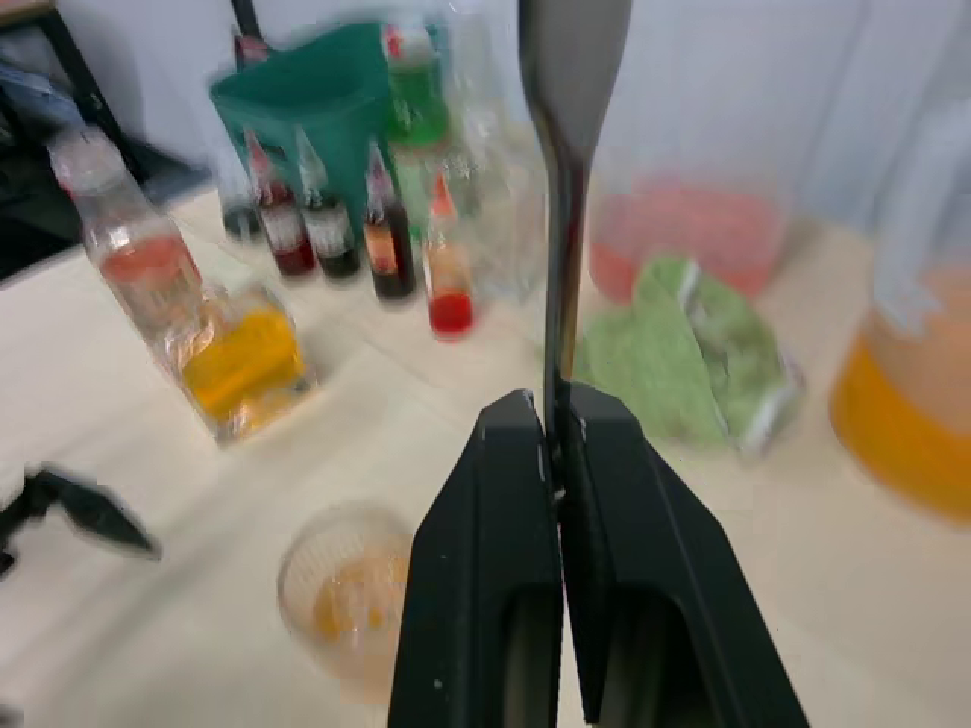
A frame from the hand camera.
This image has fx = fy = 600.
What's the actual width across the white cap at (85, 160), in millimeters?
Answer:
Something like 40 mm.
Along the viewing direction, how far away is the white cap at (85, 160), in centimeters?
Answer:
I'd estimate 37.9 cm.
